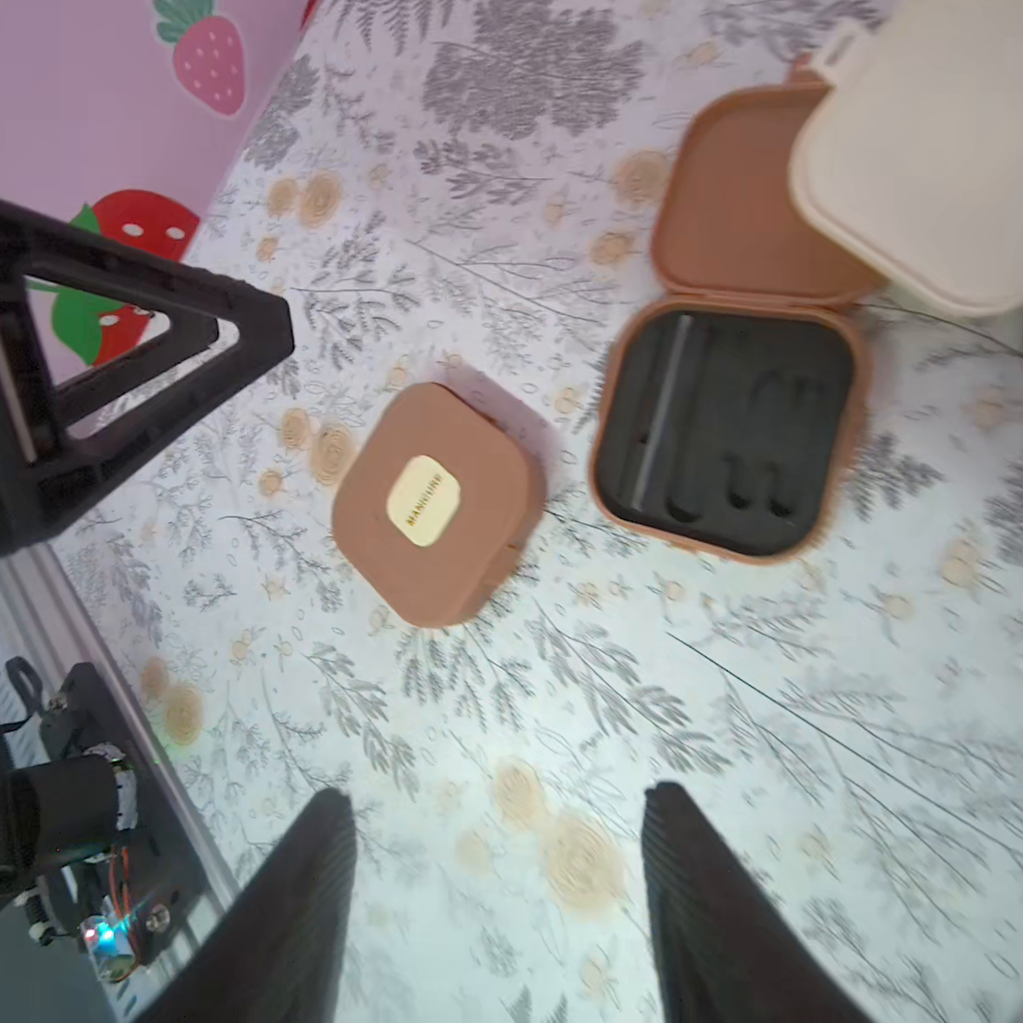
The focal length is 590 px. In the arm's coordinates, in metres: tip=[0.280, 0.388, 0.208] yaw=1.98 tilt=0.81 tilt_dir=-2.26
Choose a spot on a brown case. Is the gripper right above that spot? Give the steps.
Brown case: at (437, 580)
Where the gripper would land: (679, 713)
Gap right in the image: about -0.114 m
Gap up in the image: about 0.058 m
Image right, in the arm's axes = (cos(yaw), sin(yaw)) = (cos(1.98), sin(1.98)) = (-0.398, 0.917)
Image up, in the arm's axes = (-sin(yaw), cos(yaw)) = (-0.917, -0.398)
Move = gap right * image right + gap up * image up = -0.114 * (-0.398, 0.917) + 0.058 * (-0.917, -0.398) = (-0.008, -0.128) m
New position = tip + move = (0.280, 0.388) + (-0.008, -0.128) = (0.272, 0.260) m
Length of the move = sqrt((-0.008)^2 + (-0.128)^2) = 0.128 m
Lined up (within 0.02 m)? 0.128 >= 0.02, so no
